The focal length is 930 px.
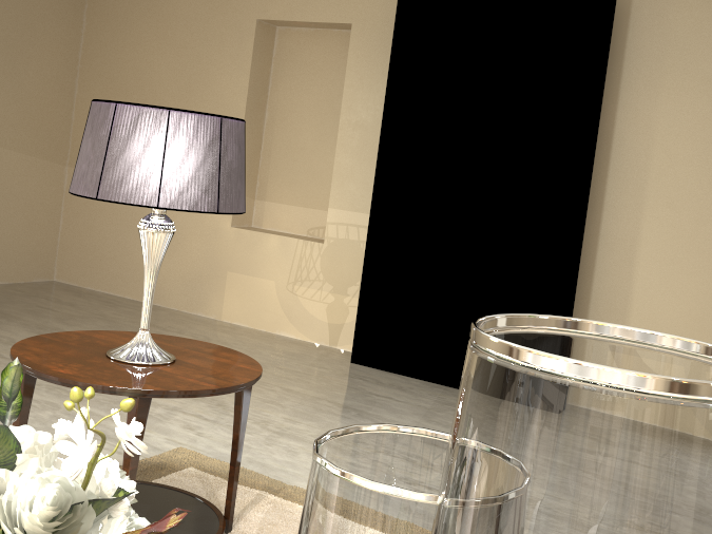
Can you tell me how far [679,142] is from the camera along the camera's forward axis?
4659 mm

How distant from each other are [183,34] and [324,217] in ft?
5.16

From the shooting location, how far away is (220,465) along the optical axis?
10.8 feet

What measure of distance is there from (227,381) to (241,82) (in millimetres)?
3795

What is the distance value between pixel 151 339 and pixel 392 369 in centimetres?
273

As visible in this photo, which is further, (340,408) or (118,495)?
(340,408)

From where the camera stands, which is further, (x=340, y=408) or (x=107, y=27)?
(x=107, y=27)

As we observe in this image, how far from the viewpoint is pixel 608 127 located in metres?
4.83

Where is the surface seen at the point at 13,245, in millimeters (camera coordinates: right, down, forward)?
(-2337, -149, 6368)

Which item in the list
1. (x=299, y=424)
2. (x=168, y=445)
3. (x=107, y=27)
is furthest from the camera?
(x=107, y=27)

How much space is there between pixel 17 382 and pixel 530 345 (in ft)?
2.09

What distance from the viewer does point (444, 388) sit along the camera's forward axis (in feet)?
16.3

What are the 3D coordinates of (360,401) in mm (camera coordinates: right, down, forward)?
(20, 633, 4471)

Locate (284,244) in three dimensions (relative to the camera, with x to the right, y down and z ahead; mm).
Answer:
(-446, -143, 5805)

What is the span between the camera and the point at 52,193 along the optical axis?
6587 millimetres

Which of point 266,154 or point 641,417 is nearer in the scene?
point 641,417

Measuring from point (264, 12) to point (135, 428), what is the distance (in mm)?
5010

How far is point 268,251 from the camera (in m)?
5.86

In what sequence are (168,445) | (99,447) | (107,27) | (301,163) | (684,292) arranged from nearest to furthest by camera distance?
1. (99,447)
2. (168,445)
3. (684,292)
4. (301,163)
5. (107,27)

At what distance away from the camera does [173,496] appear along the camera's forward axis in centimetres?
284

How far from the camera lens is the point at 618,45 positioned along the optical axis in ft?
15.7

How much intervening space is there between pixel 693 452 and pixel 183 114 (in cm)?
189

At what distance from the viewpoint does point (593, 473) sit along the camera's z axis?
2.10 ft
